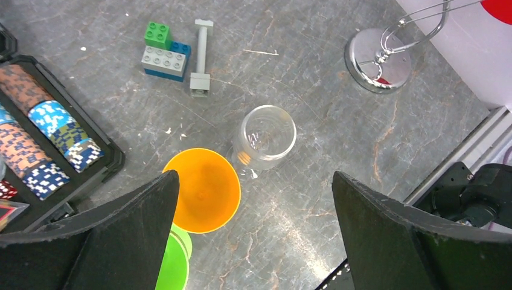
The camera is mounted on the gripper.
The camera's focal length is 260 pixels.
If a horizontal line swept up the image from its bottom edge, which would it touch first, the lime-green cup seen at (173, 275) or the orange cup seen at (210, 193)?
the lime-green cup
Which side of the lime-green cup seen at (173, 275) is its far side from the gripper, left or right, as the camera sees it?
left
If the gripper slid straight sideways into the lime-green cup seen at (173, 275), which side of the lime-green cup seen at (173, 275), as the camera sees it, would take the hit, left or right?
right
